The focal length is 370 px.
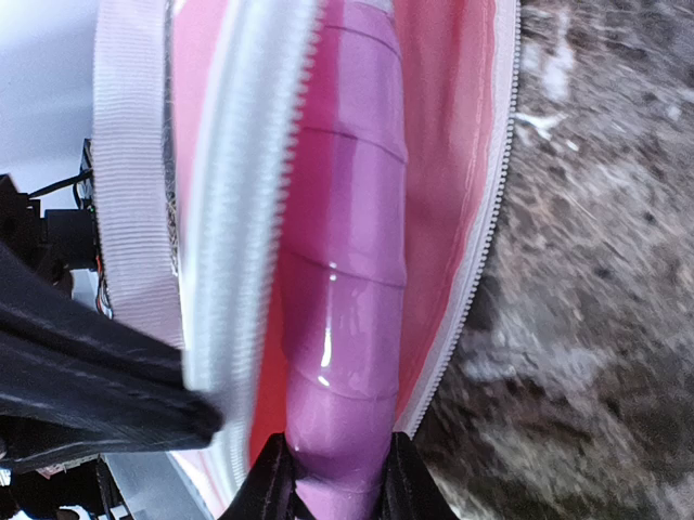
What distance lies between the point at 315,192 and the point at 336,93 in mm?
18

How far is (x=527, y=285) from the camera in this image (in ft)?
0.278

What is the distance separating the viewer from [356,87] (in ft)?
0.204

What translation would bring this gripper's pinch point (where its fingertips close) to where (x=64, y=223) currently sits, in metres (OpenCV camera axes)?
(-0.259, -0.087, 0.193)

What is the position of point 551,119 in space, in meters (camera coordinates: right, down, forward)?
(0.053, -0.035, 0.077)

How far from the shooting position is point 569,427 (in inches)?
3.01

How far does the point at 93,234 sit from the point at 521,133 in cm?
36.5

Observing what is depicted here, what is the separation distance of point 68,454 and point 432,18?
0.447 feet

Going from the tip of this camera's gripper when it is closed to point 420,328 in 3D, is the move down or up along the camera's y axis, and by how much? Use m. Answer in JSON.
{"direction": "up", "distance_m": 0.034}

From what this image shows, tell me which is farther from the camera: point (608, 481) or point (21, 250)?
point (21, 250)

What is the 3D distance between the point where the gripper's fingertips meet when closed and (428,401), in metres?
0.030

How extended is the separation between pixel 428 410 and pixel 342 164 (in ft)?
0.262

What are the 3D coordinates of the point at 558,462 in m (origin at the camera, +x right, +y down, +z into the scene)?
(0.060, 0.054, 0.078)

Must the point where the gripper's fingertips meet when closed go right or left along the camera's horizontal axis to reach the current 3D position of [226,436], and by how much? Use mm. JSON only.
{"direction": "left", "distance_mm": 20}

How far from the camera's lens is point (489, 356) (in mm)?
92

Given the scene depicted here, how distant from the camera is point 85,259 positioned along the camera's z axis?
0.308 meters

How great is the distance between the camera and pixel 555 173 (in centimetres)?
7.8

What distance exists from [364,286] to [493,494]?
0.266 ft

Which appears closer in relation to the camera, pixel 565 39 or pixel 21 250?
pixel 565 39

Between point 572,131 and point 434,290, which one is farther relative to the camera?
point 434,290

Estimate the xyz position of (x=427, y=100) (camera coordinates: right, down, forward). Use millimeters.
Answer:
(23, -41, 87)

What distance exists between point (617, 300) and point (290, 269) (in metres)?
0.075

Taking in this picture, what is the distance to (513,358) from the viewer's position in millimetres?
88

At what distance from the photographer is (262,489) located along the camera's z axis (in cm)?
6.5

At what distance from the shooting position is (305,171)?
0.216 ft
